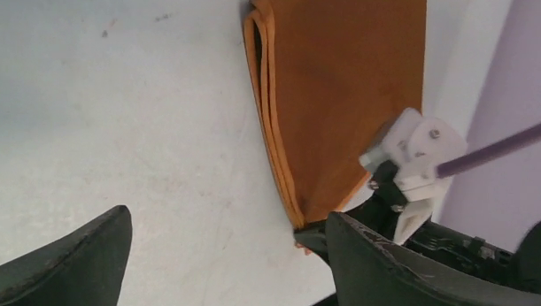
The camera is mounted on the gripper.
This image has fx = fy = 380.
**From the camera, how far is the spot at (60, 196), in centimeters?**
17.4 cm.

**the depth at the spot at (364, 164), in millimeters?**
227 mm.

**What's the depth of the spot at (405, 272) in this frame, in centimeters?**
8.7 cm.

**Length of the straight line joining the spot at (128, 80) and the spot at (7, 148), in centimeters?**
6.4 cm.

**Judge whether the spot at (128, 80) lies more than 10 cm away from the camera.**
Yes.

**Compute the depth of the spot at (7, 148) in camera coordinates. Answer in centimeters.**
15.0 cm.

